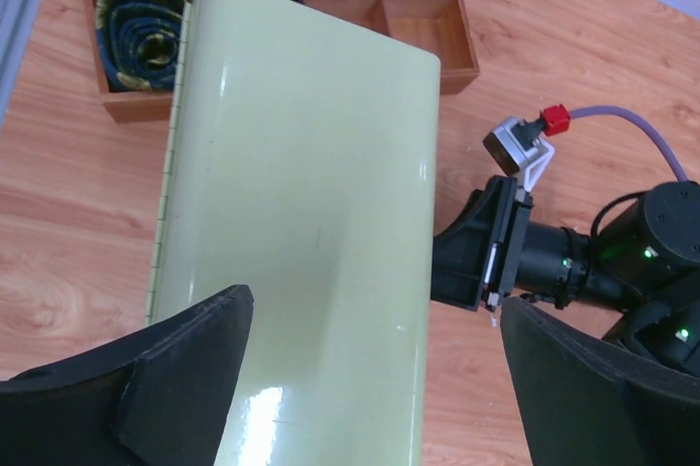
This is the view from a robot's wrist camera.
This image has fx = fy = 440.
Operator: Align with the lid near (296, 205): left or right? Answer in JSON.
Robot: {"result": "left"}
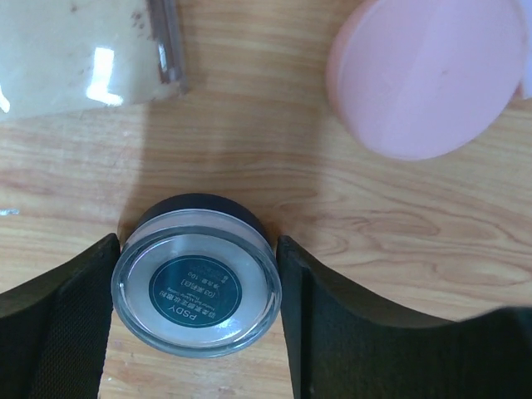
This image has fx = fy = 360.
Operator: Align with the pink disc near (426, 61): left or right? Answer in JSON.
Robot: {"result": "right"}
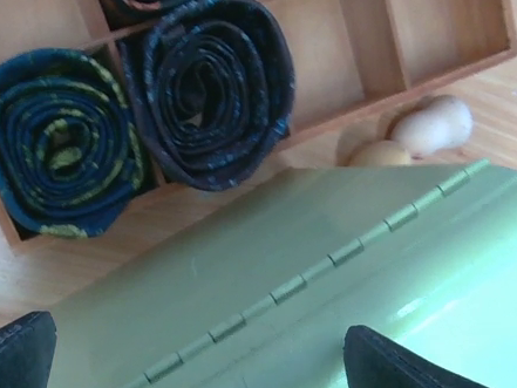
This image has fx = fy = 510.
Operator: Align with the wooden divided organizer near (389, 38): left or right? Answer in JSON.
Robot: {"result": "right"}
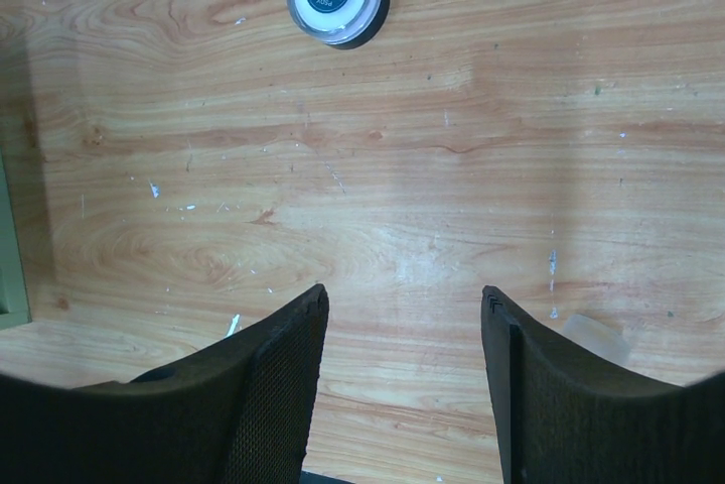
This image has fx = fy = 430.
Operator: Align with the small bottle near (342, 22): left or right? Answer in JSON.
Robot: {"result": "left"}
